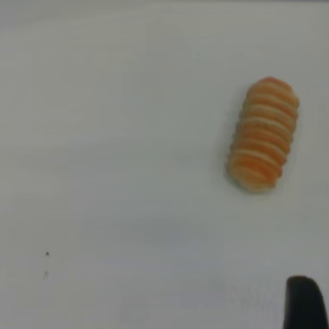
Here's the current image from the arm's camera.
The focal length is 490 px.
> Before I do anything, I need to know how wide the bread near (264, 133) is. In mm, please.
~64mm
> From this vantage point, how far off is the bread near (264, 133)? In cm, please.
~52.7cm
